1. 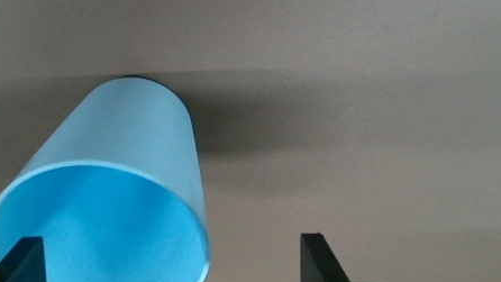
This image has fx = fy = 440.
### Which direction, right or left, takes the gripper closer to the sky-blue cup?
Left

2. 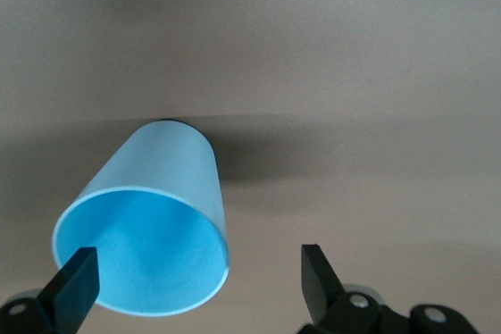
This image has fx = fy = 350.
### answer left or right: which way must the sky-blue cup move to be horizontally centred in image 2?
Right

